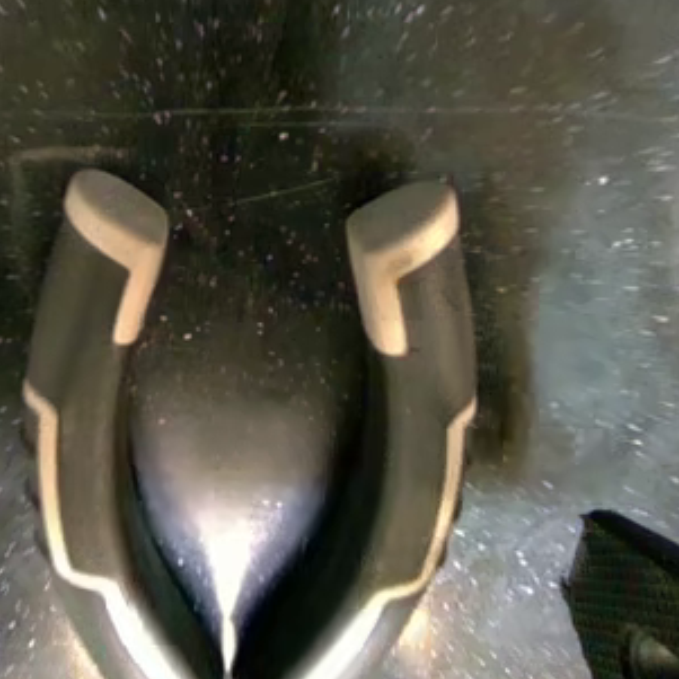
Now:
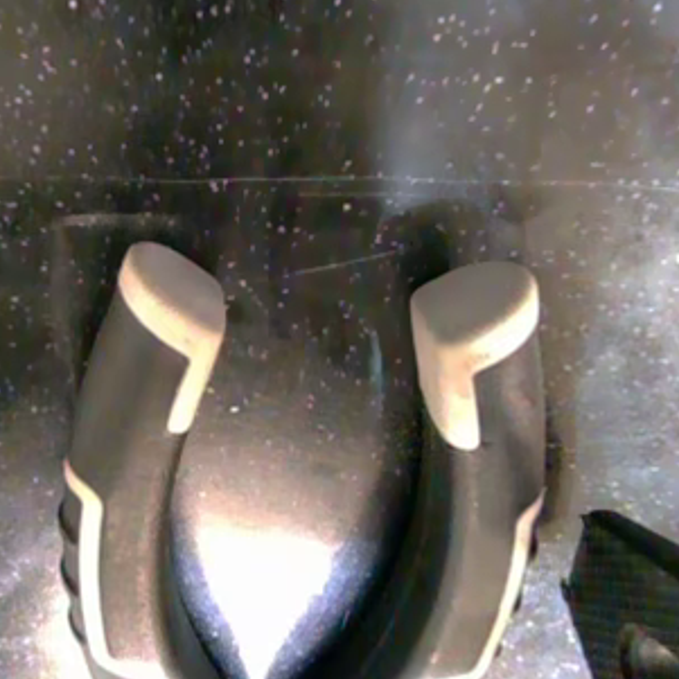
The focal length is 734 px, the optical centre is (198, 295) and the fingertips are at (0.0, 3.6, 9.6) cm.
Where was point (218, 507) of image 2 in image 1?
[177, 434]
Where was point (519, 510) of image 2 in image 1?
[451, 415]
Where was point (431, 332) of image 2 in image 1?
[360, 245]
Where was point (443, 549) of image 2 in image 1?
[383, 458]
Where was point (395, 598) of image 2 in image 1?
[346, 517]
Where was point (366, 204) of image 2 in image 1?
[301, 133]
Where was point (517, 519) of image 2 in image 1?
[449, 424]
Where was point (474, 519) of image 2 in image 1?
[408, 425]
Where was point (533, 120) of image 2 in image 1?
[455, 48]
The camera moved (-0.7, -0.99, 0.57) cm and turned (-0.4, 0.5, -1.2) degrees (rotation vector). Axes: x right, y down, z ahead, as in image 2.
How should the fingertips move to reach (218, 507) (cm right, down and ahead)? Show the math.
Same point in image 1: (177, 434)
Lens distortion: small
Without the rotation = (177, 434) rotated by (0.4, -0.5, 1.2) degrees = (168, 428)
Shift in y = 428 - 507 = -79 px
Pixels from centre = 428 - 295 = 133 px
Depth = (focal length × move down - pixels from centre × move ahead) / shift = (734 × (-0.99) - 133 × 0.57) / (-79) = (-726.66 - 75.81) / (-79) = -802.47 / (-79) = 10.2 cm
Right of the camera = (x - centre x) × depth / focal length = (218 - 198) × 10.2 / 734 = 0.3 cm
Down from the camera = (y - centre y) × depth / focal length = (507 - 295) × 10.2 / 734 = 2.9 cm
From the fingertips = (right, down, depth) - fingertips = (0.3, 2.9, 10.2) - (0.0, 3.6, 9.6) = (0.3, -0.7, 0.6) cm
Between the fingers? maybe
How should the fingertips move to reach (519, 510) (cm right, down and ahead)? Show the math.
Same point in image 1: (451, 415)
Lens distortion: small
Without the rotation = (451, 415) rotated by (0.4, -0.5, 1.2) degrees = (441, 415)
Shift in y = 415 - 510 = -95 px
Pixels from centre = 415 - 295 = 120 px
Depth = (focal length × move down - pixels from centre × move ahead) / shift = (734 × (-0.99) - 120 × 0.57) / (-95) = (-726.66 - 68.4) / (-95) = -795.06 / (-95) = 8.4 cm
Right of the camera = (x - centre x) × depth / focal length = (519 - 198) × 8.4 / 734 = 3.7 cm
Down from the camera = (y - centre y) × depth / focal length = (510 - 295) × 8.4 / 734 = 2.5 cm
From the fingertips = (right, down, depth) - fingertips = (3.7, 2.5, 8.4) - (0.0, 3.6, 9.6) = (3.7, -1.1, -1.2) cm
Between the fingers? maybe
